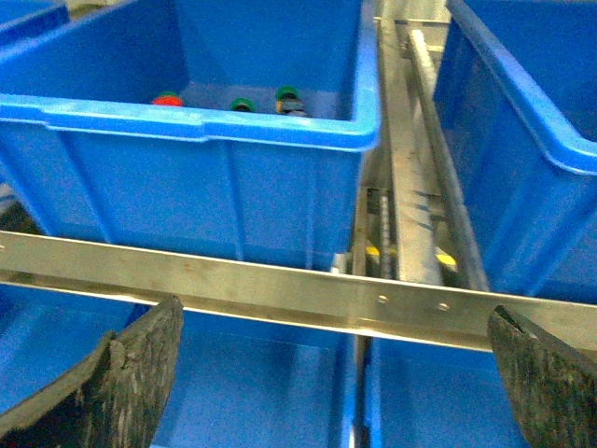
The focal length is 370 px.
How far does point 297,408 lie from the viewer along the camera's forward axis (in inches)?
30.83

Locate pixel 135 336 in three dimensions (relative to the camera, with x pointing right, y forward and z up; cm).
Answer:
(-3.5, 8.0, -2.3)

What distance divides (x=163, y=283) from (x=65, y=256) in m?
0.093

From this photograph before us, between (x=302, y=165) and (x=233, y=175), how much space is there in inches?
2.20

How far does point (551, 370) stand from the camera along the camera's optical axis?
7.8 centimetres

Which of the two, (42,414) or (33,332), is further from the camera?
(33,332)

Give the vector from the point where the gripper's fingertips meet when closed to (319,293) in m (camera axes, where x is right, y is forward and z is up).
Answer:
(0.009, 0.222, -0.035)

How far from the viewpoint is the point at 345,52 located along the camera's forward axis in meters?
0.641

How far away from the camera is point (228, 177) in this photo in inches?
11.23

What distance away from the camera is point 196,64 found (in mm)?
701

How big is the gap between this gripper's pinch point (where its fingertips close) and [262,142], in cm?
17.5

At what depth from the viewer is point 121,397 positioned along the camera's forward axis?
0.234ft

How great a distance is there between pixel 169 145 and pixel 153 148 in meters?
0.015

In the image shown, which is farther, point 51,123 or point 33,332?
point 33,332

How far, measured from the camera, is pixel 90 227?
0.372 metres

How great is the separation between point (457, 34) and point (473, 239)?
31.2 centimetres

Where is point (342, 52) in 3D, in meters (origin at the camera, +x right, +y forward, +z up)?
(0.076, 0.642, 0.305)

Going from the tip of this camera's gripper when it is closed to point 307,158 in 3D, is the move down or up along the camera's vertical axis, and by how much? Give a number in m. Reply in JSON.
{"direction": "up", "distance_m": 0.073}

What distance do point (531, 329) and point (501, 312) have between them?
0.033ft

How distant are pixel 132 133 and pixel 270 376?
693 mm

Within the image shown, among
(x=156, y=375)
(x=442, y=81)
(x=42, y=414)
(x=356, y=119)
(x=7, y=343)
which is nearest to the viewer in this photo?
(x=42, y=414)

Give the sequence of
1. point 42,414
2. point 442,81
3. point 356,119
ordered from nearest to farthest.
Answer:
1. point 42,414
2. point 356,119
3. point 442,81

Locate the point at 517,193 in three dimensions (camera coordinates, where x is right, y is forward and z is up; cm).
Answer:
(17.6, 29.8, 2.8)

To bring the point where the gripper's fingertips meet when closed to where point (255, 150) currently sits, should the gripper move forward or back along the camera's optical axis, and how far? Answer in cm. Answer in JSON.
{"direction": "forward", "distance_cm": 16.8}

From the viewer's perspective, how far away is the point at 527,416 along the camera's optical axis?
8.6 cm

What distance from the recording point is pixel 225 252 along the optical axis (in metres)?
0.366
